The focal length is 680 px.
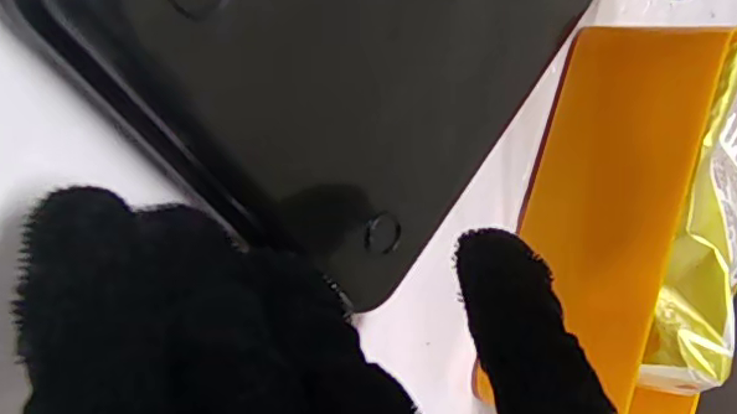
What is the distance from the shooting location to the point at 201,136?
0.374 ft

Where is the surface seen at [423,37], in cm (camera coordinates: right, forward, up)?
(1.2, 14.5, 3.6)

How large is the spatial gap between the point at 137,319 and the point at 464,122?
3.94 inches

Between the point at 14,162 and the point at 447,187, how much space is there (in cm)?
8.5

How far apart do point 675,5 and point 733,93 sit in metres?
0.145

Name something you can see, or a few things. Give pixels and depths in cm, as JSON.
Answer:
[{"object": "lid", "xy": [307, 51], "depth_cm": 12.0}, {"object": "box", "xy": [617, 202], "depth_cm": 22.3}]

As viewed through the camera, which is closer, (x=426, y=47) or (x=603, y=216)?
(x=426, y=47)

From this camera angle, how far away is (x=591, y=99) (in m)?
0.239

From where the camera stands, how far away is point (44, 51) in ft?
0.409

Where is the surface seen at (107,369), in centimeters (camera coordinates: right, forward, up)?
(-2.8, 8.1, -1.8)

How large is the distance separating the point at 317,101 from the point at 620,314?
138 millimetres

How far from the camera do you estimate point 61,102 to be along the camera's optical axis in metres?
0.129

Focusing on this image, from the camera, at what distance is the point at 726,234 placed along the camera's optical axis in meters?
0.224

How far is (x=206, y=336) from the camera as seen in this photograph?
8.6 cm

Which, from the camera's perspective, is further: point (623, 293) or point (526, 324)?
point (623, 293)

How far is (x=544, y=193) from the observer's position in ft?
0.789

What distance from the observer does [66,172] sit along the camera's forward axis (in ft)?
0.433

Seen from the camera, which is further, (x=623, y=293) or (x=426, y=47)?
(x=623, y=293)
